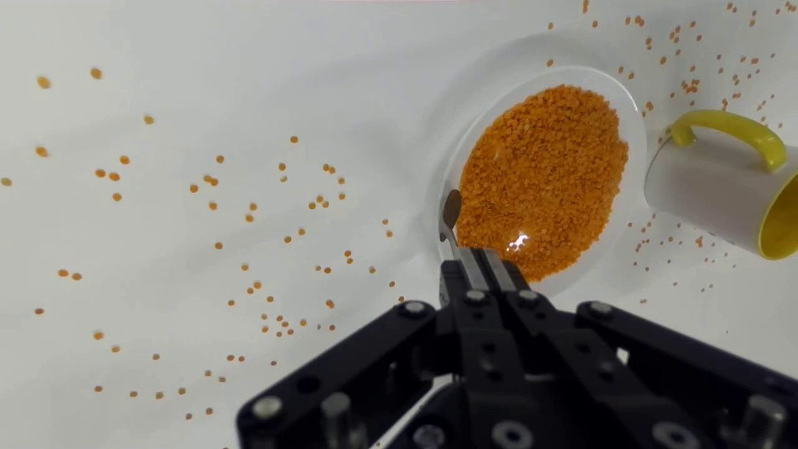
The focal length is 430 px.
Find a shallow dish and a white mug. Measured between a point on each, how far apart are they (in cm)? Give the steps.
Shallow dish: at (634, 172), depth ≈ 33.6 cm
White mug: at (710, 180), depth ≈ 32.5 cm
Difference in the image plane ≈ 5.2 cm
Depth difference = 33.6 − 32.5 = 1.1 cm
Distance = √(difference in the image plane² + depth difference²) = √(5.2² + 1.1²) = 5.3 cm
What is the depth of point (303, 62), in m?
0.236
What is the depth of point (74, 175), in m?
0.218
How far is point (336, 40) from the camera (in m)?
0.238
